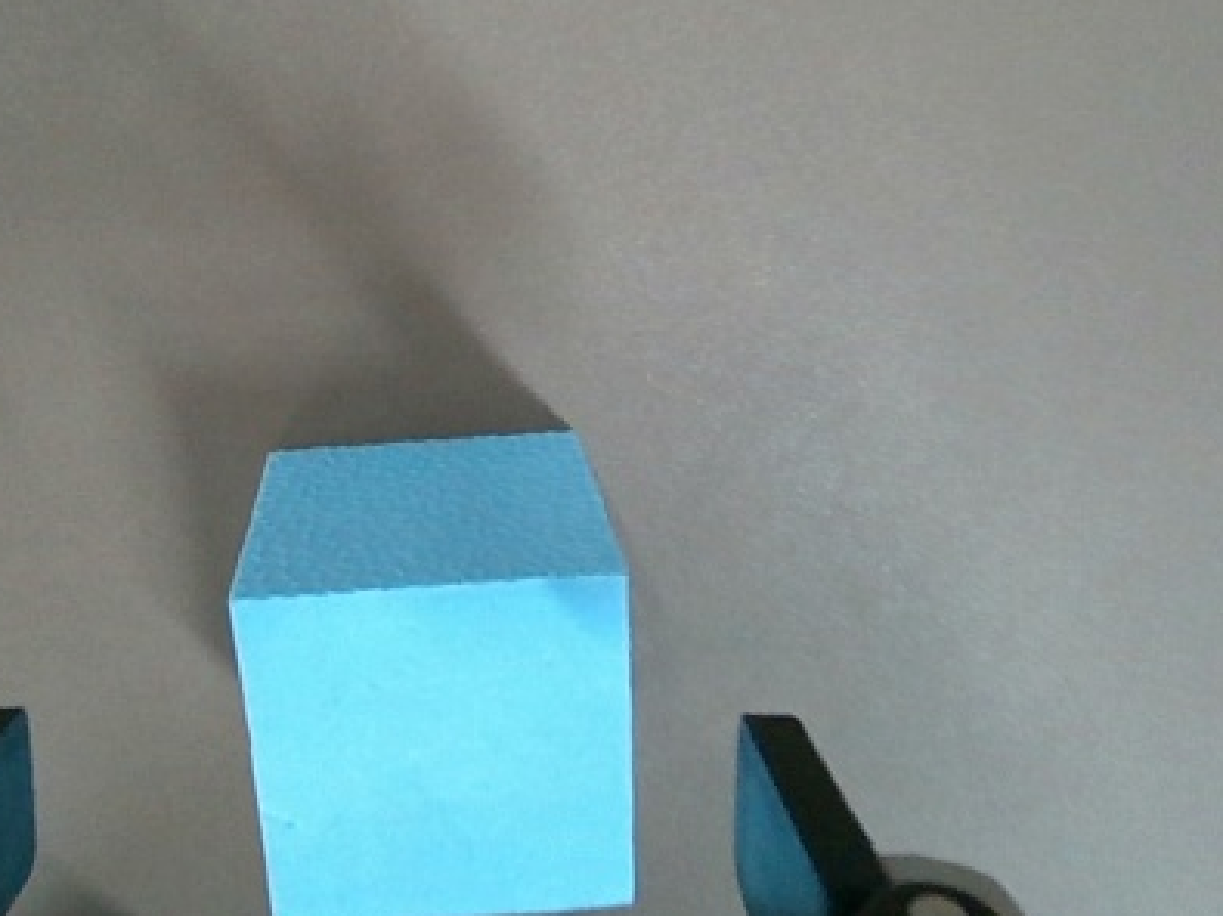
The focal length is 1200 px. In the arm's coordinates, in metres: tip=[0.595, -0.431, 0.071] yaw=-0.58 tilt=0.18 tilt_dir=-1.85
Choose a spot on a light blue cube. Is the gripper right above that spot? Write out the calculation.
Light blue cube: pixel (435, 722)
Spot straight below the gripper: (384, 706)
Error right in the image: about 0.008 m
Error up in the image: about -0.003 m
Image right, in the arm's axes = (cos(yaw), sin(yaw)) = (cos(-0.58), sin(-0.58)) = (0.836, -0.548)
Image up, in the arm's axes = (-sin(yaw), cos(yaw)) = (0.548, 0.836)
Move = error right * image right + error up * image up = 0.008 * (0.836, -0.548) + (-0.003) * (0.548, 0.836) = (0.005, -0.007) m
Target = tip + move = (0.595, -0.431) + (0.005, -0.007) = (0.600, -0.438) m
Length of the move = sqrt(0.005^2 + (-0.007)^2) = 0.009 m
Lined up (within 0.02 m)? 0.009 < 0.02, so yes
